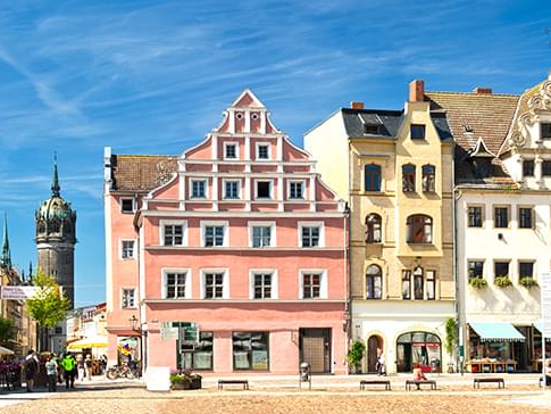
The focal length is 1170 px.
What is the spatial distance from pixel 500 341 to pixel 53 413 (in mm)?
38913

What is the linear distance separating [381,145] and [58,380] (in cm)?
2195

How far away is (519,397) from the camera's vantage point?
3732 cm

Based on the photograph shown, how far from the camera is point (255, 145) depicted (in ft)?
208

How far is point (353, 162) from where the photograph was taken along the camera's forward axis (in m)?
64.4

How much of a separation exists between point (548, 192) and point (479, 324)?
28.0 feet

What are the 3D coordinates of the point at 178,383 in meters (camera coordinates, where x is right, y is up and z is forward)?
(-3.73, -6.82, 45.04)

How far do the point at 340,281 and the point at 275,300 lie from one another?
3785mm

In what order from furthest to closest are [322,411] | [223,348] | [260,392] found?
[223,348] > [260,392] > [322,411]

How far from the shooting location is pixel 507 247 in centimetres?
6565

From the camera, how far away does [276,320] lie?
62.7 meters

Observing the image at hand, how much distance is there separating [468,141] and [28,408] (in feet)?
136

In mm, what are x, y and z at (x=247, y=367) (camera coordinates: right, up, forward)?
(-1510, -8546, 62087)

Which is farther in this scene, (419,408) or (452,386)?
(452,386)

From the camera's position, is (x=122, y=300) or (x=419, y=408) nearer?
(x=419, y=408)

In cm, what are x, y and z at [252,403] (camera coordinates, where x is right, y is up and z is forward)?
(-68, -584, 3482)

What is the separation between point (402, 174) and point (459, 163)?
14.3 ft

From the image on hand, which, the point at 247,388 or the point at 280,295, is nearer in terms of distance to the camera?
the point at 247,388

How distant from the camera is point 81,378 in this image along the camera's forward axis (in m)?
67.4

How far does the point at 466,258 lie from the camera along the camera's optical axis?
6513cm

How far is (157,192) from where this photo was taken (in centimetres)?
6243

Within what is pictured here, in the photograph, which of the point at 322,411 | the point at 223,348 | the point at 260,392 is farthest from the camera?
the point at 223,348

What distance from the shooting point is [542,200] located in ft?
218
